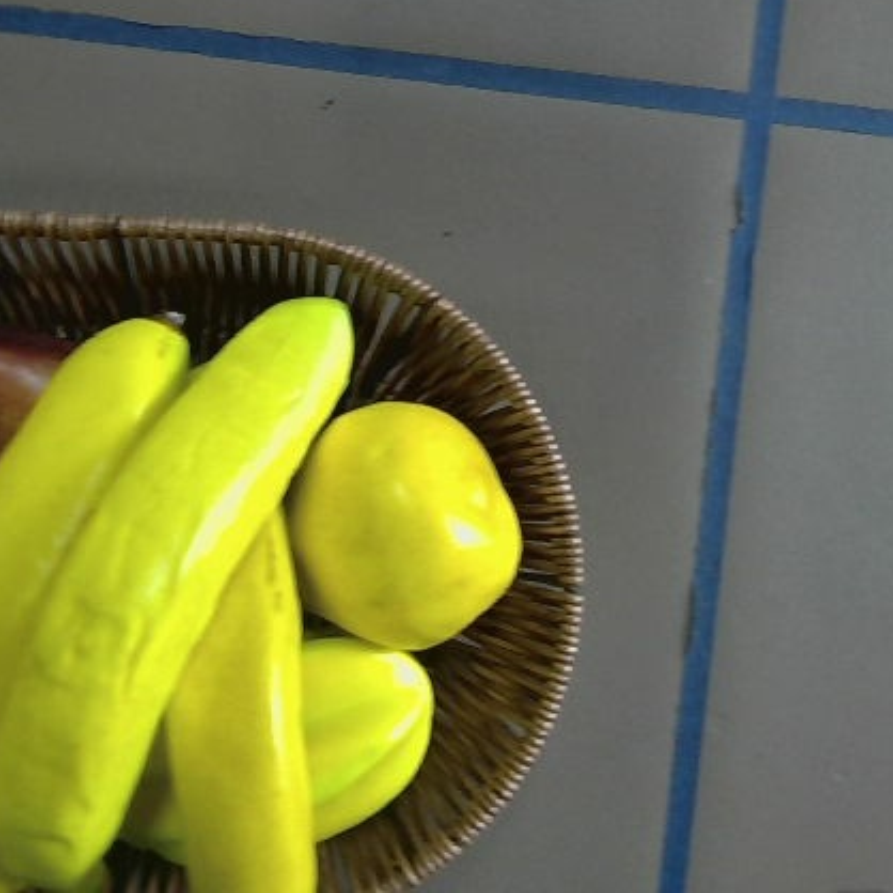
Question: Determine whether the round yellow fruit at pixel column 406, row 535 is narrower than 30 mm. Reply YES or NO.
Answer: NO

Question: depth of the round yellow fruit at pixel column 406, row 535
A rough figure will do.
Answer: approximately 29 cm

